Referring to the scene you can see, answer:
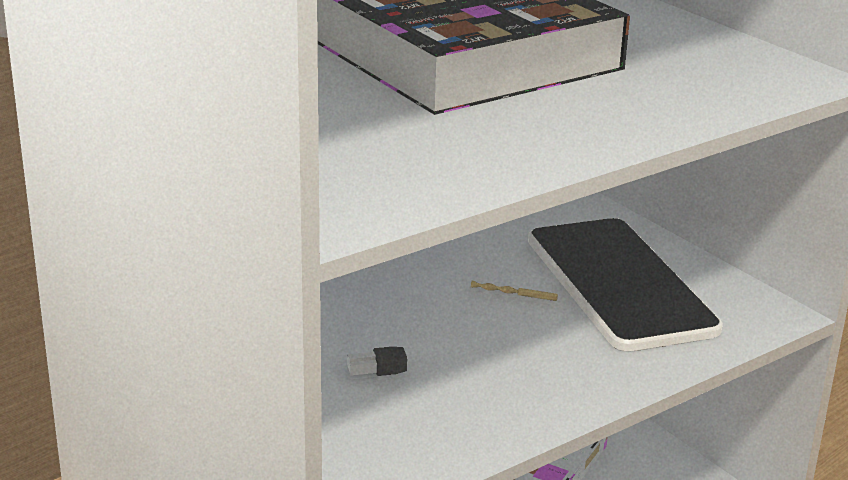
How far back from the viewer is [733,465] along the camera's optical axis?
0.945m

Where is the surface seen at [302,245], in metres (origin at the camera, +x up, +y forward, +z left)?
(-0.002, 0.560, 0.049)

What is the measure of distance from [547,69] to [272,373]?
241mm

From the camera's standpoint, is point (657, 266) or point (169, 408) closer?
point (169, 408)

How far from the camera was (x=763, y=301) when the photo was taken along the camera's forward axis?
856 mm

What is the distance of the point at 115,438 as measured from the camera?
82.0 cm

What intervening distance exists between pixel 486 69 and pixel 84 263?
25.4 cm

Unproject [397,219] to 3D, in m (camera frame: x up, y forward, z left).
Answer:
(0.009, 0.608, 0.012)

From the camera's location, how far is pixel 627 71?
2.539 ft

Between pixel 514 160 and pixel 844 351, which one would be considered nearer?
pixel 514 160

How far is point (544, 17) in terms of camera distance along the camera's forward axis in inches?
29.62

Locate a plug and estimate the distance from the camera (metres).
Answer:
[378,361], 0.766 metres

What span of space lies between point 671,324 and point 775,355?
63mm

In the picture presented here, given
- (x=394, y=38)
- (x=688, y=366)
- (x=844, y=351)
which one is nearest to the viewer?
(x=394, y=38)

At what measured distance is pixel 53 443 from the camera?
7.349 feet

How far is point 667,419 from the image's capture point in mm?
989

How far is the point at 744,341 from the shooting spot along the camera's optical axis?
814 mm

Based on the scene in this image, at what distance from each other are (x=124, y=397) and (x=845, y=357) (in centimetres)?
59.8
